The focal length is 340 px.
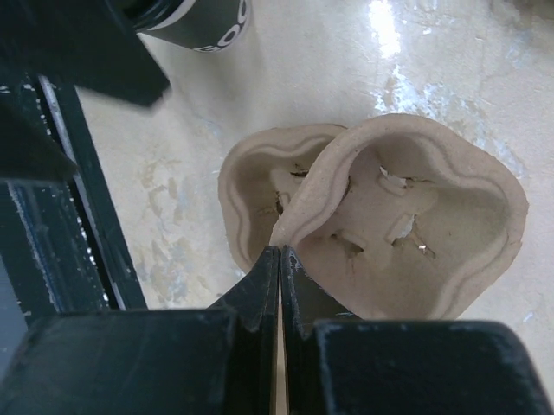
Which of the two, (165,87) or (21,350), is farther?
(165,87)

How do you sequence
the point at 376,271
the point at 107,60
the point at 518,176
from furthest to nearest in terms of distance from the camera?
the point at 518,176 → the point at 376,271 → the point at 107,60

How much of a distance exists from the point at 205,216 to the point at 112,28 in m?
0.213

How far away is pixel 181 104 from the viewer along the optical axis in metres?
0.285

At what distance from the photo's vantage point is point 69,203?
0.330 metres

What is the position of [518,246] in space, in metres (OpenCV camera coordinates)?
(0.107, 0.016, 0.153)

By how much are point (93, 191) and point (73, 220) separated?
0.125 feet

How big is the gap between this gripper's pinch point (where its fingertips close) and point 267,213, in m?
0.101

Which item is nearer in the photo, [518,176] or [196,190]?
[518,176]

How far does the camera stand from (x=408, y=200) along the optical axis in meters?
0.186

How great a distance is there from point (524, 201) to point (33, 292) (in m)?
0.436

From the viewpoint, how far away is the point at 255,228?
0.772 feet

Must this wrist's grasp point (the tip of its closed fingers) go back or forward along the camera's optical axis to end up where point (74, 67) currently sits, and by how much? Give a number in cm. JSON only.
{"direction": "back", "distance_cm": 6.4}

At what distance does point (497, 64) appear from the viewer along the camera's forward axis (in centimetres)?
22.6

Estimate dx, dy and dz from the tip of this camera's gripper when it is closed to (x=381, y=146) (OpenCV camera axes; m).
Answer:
(0.049, -0.050, 0.016)

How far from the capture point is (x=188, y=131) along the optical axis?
28.8 centimetres

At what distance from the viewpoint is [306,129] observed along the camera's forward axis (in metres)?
0.208

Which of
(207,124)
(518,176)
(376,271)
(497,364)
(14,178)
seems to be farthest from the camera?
(207,124)

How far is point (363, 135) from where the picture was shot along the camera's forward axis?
0.134 metres

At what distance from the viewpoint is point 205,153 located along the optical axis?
0.947 ft

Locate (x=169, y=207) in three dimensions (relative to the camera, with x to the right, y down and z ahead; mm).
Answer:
(-104, -4, 307)

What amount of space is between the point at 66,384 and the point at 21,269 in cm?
41.7

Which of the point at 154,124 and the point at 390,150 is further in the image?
the point at 154,124

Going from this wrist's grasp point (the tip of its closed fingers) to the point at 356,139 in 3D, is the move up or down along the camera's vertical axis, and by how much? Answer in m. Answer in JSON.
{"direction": "up", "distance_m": 0.047}

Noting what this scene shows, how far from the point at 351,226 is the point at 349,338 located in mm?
169

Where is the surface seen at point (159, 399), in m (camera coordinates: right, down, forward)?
(-0.011, 0.016, 0.029)

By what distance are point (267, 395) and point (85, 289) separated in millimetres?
341
